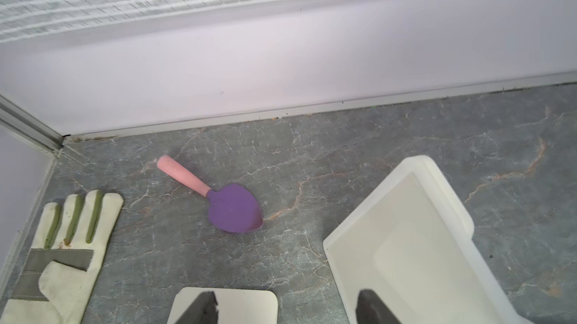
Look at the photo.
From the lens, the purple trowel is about 39.3 centimetres away.
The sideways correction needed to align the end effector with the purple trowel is 7.6 centimetres to the left.
